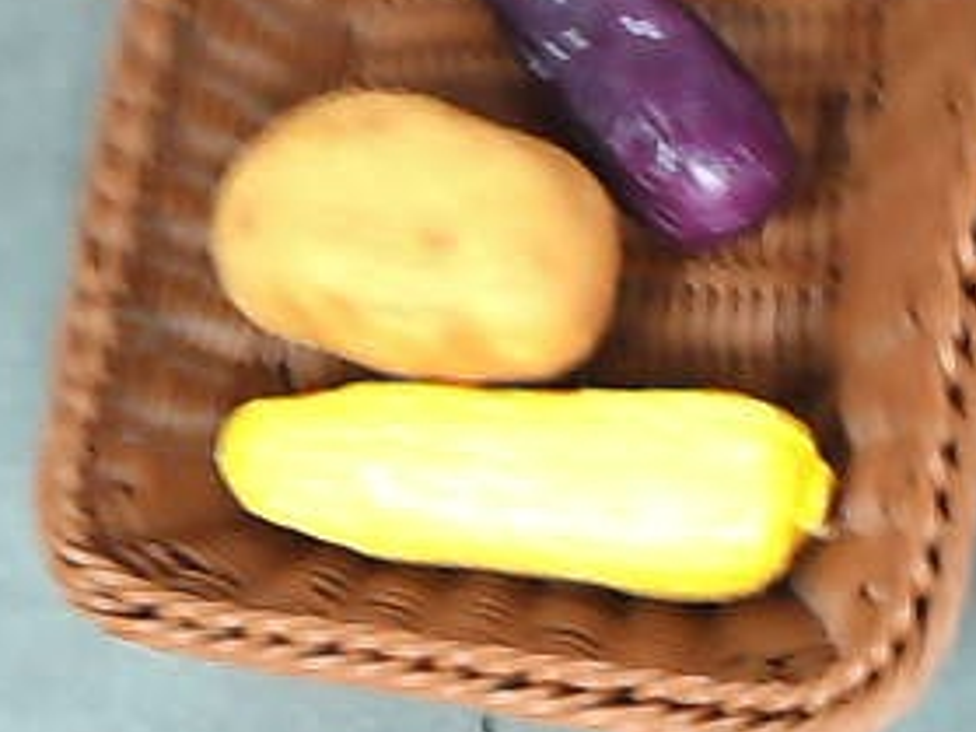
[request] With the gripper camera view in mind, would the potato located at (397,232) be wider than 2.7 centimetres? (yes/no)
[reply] Yes
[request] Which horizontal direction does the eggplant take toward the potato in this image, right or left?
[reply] Left
